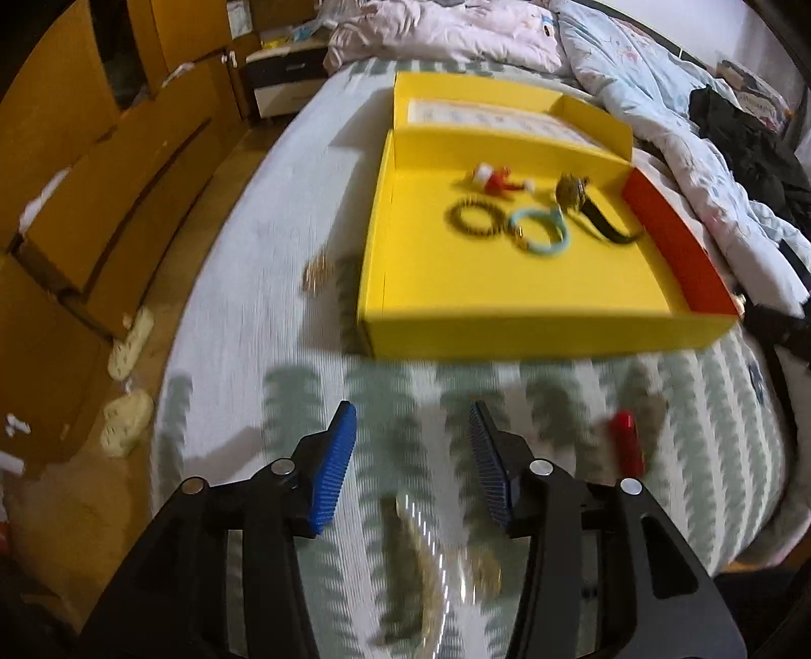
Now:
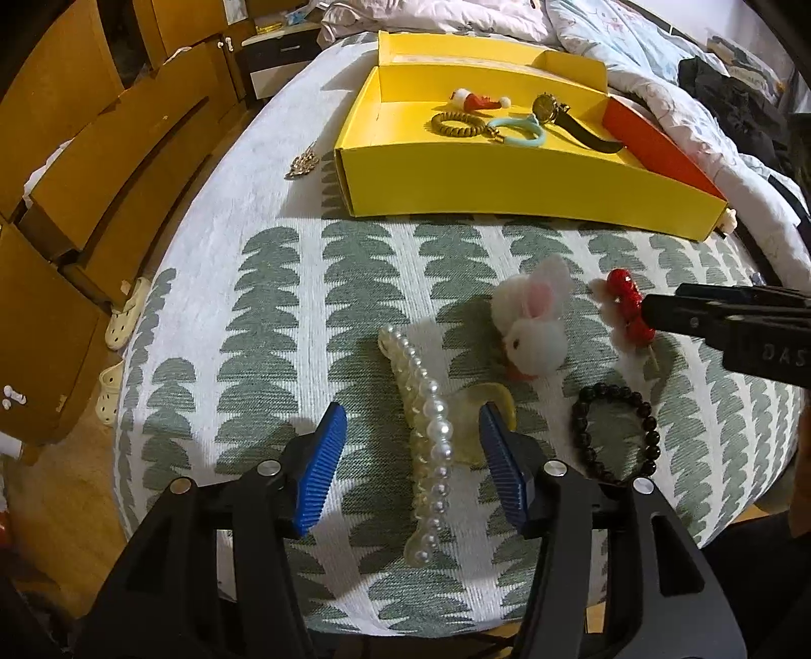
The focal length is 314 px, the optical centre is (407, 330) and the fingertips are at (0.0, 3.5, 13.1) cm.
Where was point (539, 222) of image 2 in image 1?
[555, 356]
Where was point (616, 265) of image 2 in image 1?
[621, 400]
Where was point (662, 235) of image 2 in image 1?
[670, 353]
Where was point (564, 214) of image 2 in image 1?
[581, 353]
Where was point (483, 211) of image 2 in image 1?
[504, 357]
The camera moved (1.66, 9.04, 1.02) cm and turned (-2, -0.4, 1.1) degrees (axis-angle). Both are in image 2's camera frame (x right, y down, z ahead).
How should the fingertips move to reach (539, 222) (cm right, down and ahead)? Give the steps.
In image 1: (555, 356)
Lens distortion: too large to triangulate
Estimated depth ≈ 20.9 cm
Right of the camera ≈ 9.8 cm
Down from the camera ≈ -8.0 cm
Offset = (right, down, depth) − fingertips = (9.8, -8.0, 20.9) − (0.0, 3.5, 13.1) = (9.8, -11.5, 7.8) cm
Would closing now pinch that exact spot? no
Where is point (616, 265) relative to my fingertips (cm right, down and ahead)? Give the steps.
In image 1: (621, 400)
Lens distortion: too large to triangulate
Estimated depth ≈ 19.0 cm
Right of the camera ≈ 15.3 cm
Down from the camera ≈ -4.7 cm
Offset = (right, down, depth) − fingertips = (15.3, -4.7, 19.0) − (0.0, 3.5, 13.1) = (15.3, -8.2, 5.9) cm
Would closing now pinch that exact spot? no
